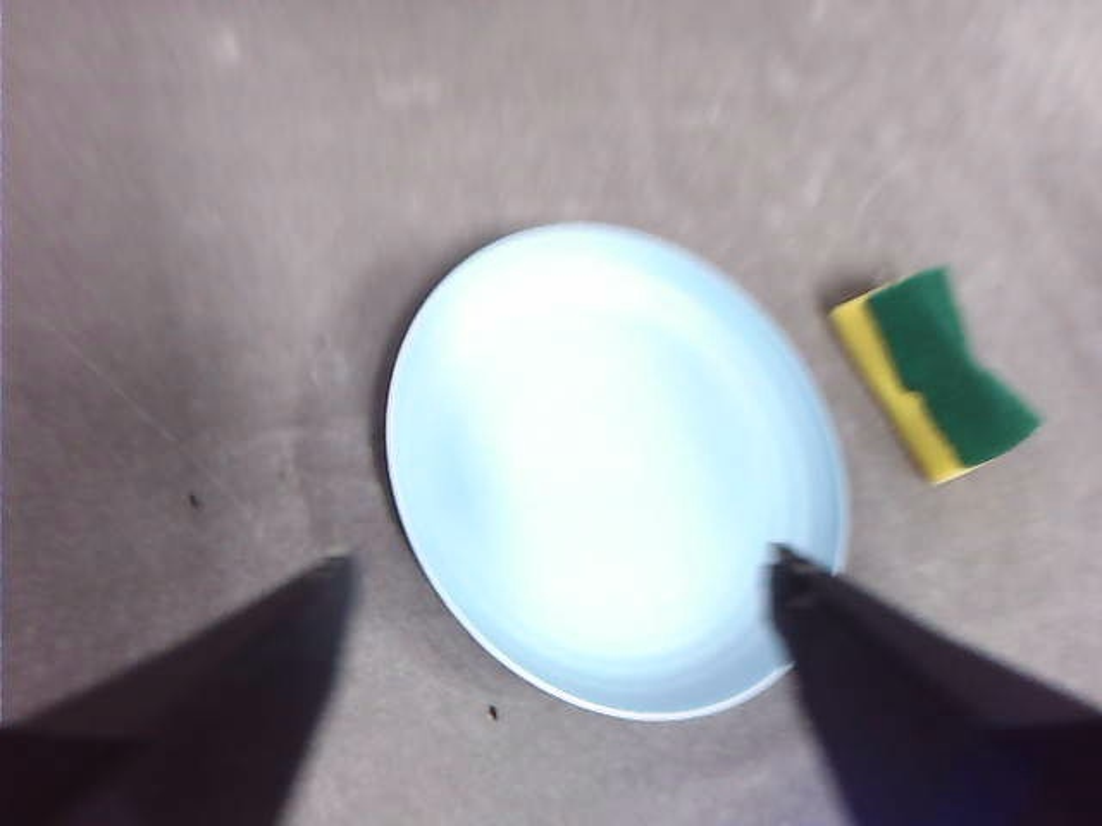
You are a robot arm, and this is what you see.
What's the span of the sponge at column 941, row 370 along its longest direction?
(A) 19.1cm (B) 10.2cm
B

Depth estimate for the sponge at column 941, row 370, please.
(A) 112.2cm (B) 67.0cm (C) 23.9cm (D) 40.0cm
D

Measure the sponge at column 941, row 370 to the plate at column 610, row 465, straight line.
(A) 10.7cm (B) 6.0cm (C) 3.3cm (D) 19.2cm
D

